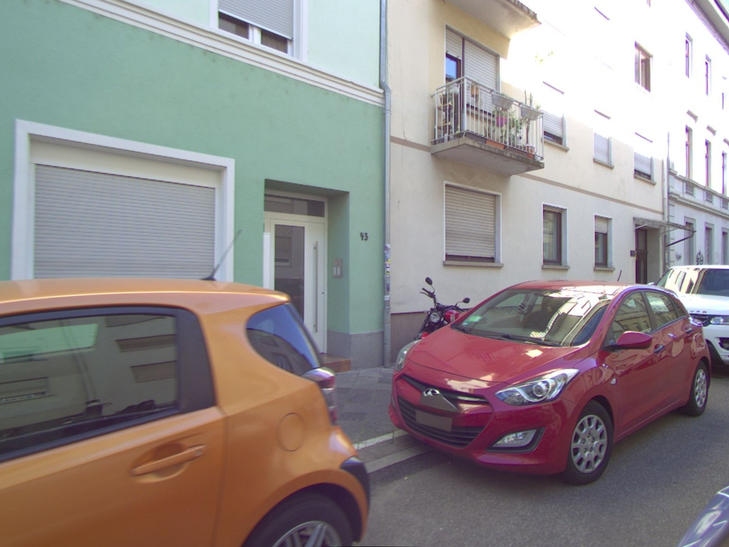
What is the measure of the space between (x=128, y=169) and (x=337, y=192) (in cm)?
305

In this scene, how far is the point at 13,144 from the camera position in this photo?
437 cm

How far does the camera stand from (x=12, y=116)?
4.38 m

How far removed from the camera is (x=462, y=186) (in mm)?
8919

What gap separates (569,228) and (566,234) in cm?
16

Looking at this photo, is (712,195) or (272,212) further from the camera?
(712,195)

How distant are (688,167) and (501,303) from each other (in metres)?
17.5

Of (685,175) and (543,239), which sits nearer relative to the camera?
(543,239)

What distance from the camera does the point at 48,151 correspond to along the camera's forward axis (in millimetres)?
4704

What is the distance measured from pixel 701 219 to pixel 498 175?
1433cm

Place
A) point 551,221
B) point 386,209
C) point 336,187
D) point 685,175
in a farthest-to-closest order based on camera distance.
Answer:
1. point 685,175
2. point 551,221
3. point 386,209
4. point 336,187

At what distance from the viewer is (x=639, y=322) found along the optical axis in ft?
14.3

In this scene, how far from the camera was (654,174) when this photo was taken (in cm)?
1551

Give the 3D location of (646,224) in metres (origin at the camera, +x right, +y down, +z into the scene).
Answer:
(9.79, -1.61, 15.57)

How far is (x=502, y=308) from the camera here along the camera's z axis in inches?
183

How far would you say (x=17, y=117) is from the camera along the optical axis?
4404mm

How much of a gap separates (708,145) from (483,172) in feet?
53.6

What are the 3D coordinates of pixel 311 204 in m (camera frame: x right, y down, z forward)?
(-0.85, -1.09, 7.39)

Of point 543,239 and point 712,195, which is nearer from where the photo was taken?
point 543,239

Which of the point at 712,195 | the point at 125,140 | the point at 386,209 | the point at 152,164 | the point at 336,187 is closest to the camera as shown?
the point at 125,140

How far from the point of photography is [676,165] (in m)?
16.2

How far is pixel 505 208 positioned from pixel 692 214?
12.9 metres

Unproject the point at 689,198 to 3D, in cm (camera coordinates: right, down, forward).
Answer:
(1252, -276, 1723)
